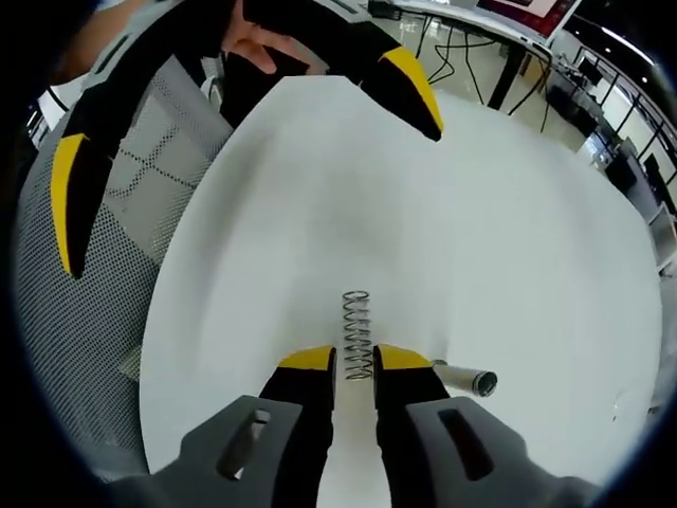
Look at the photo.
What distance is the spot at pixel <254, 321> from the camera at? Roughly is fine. About 0.13 m.
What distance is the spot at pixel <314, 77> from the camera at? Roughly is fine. About 0.26 m.
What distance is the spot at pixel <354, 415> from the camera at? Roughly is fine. About 0.10 m.
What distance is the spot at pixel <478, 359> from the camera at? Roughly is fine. About 0.11 m.
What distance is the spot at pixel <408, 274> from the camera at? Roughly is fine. About 0.14 m.
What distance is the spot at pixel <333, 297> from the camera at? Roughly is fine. About 0.13 m.
